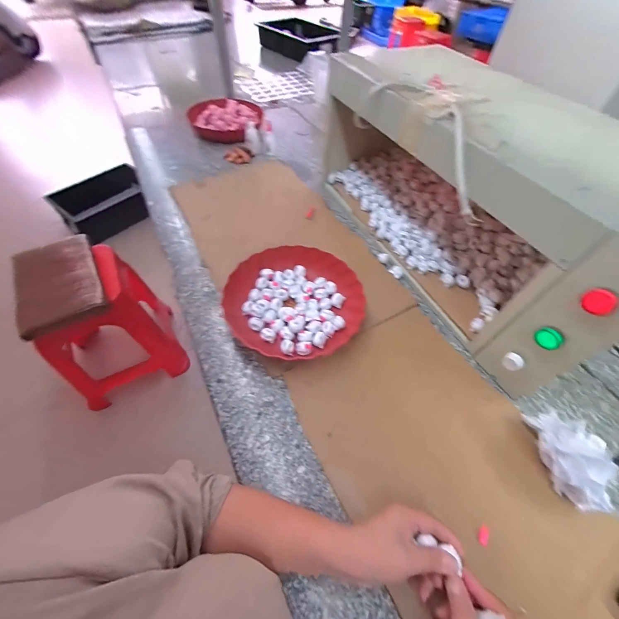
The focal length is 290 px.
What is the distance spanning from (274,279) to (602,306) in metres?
0.47

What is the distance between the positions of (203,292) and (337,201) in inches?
16.60

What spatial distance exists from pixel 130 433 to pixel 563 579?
1472 millimetres

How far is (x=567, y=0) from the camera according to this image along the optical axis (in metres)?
1.28

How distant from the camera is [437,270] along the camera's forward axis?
0.60 metres

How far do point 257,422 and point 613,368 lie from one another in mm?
631

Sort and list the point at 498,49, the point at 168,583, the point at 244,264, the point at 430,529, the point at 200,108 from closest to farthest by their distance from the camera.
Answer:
the point at 168,583
the point at 430,529
the point at 244,264
the point at 200,108
the point at 498,49

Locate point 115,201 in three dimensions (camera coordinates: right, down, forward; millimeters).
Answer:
(-1302, -721, 1932)

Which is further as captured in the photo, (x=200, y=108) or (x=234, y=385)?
(x=200, y=108)

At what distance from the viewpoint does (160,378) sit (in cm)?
125.7

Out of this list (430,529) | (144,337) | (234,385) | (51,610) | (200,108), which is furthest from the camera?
(144,337)

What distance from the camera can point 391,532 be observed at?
0.31 meters

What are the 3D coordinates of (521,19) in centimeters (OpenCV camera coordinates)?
(104.5, -142.9, 142.0)

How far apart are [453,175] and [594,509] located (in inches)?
17.98

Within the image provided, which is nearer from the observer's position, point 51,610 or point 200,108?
point 51,610

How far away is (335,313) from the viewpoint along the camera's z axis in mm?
539

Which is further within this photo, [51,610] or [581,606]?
[581,606]

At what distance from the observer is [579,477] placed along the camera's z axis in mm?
346

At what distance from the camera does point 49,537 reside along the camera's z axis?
8.72 inches

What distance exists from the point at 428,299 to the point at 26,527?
60.7 cm

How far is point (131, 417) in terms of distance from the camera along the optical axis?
126.9 cm

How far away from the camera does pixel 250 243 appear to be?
677mm

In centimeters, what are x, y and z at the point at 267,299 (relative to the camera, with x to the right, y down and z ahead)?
(-7.9, -1.9, 54.0)
